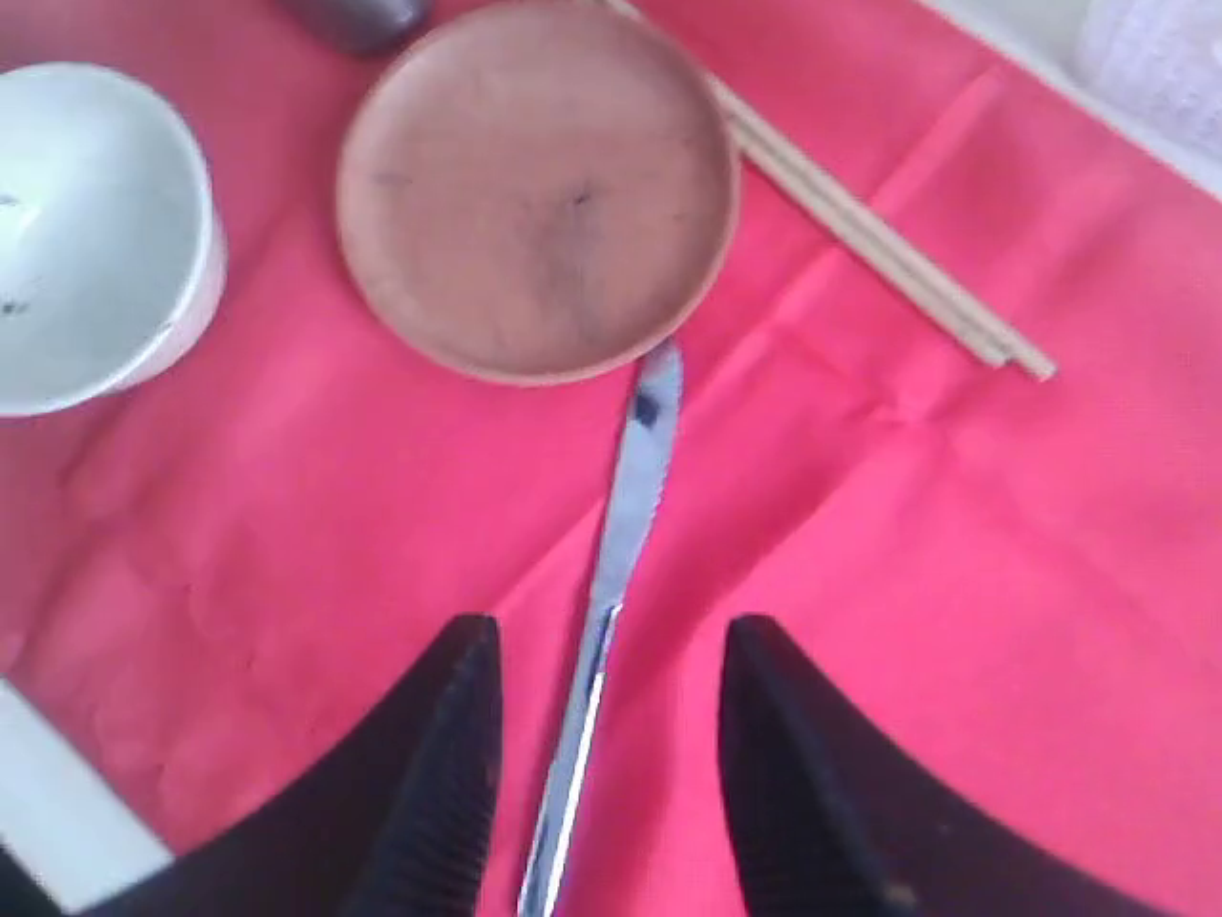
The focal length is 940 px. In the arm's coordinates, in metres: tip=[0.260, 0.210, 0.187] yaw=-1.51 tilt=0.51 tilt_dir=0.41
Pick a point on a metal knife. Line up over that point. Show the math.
Metal knife: at (646, 444)
Going straight down, the gripper lands at: (710, 595)
Error right in the picture ≈ -0.023 m
Error up in the picture ≈ 0.051 m
Picture right, in the arm's axes = (cos(yaw), sin(yaw)) = (cos(-1.51), sin(-1.51)) = (0.061, -0.998)
Picture up, in the arm's axes = (-sin(yaw), cos(yaw)) = (0.998, 0.061)
Move = error right * picture right + error up * picture up = -0.023 * (0.061, -0.998) + 0.051 * (0.998, 0.061) = (0.049, 0.026) m
Goal = tip + move = (0.260, 0.210) + (0.049, 0.026) = (0.309, 0.236) m
Distance to move = sqrt(0.049^2 + 0.026^2) = 0.055 m
Lined up before moving (within 0.02 m)? 0.055 >= 0.02, so no
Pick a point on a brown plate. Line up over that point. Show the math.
Brown plate: at (541, 163)
Going straight down, the gripper lands at: (710, 595)
Error right in the picture ≈ -0.065 m
Error up in the picture ≈ 0.157 m
Picture right, in the arm's axes = (cos(yaw), sin(yaw)) = (cos(-1.51), sin(-1.51)) = (0.061, -0.998)
Picture up, in the arm's axes = (-sin(yaw), cos(yaw)) = (0.998, 0.061)
Move = error right * picture right + error up * picture up = -0.065 * (0.061, -0.998) + 0.157 * (0.998, 0.061) = (0.153, 0.074) m
Goal = tip + move = (0.260, 0.210) + (0.153, 0.074) = (0.413, 0.284) m
Distance to move = sqrt(0.153^2 + 0.074^2) = 0.170 m
Lined up before moving (within 0.02 m)? 0.170 >= 0.02, so no
